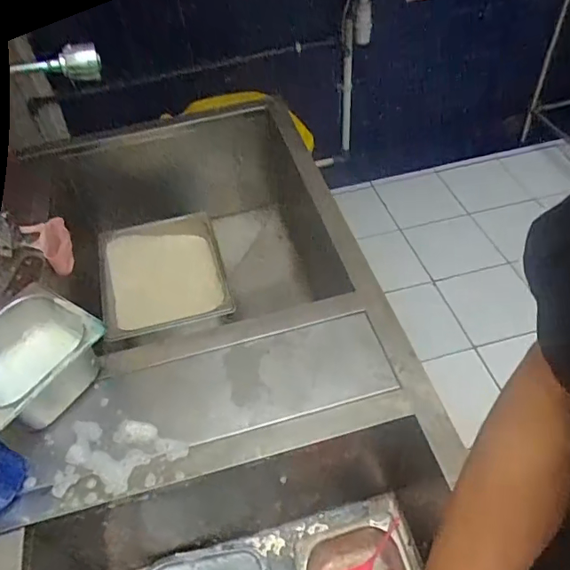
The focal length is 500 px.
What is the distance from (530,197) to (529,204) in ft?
0.154

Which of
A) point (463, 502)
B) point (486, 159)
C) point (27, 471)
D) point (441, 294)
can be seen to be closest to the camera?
point (463, 502)

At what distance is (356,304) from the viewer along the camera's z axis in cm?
79.8

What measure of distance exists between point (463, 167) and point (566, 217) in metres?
2.432

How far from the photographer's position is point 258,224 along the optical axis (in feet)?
4.848

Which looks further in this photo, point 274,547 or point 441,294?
point 441,294

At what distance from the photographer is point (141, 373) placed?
2.509 ft

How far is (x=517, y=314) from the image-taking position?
2018mm

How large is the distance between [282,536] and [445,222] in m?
1.682

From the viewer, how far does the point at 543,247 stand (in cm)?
34.4

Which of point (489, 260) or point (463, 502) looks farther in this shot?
point (489, 260)

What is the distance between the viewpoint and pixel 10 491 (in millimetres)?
633

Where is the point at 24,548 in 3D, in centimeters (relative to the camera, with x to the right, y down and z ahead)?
(-31.4, 31.7, 59.8)

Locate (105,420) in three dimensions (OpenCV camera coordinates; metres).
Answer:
(-0.254, 0.191, 0.701)

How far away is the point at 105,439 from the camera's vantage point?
0.682m

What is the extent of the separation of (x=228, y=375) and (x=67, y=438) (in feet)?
0.778

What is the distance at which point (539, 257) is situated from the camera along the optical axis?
34.8cm

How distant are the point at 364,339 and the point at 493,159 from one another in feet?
7.004

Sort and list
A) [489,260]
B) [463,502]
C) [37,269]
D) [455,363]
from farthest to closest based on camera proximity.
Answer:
1. [489,260]
2. [455,363]
3. [37,269]
4. [463,502]

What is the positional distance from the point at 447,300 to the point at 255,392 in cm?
149.0

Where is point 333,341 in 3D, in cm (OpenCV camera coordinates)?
(7.4, 8.7, 76.1)

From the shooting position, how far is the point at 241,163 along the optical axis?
1.491 metres

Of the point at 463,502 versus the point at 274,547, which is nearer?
the point at 463,502
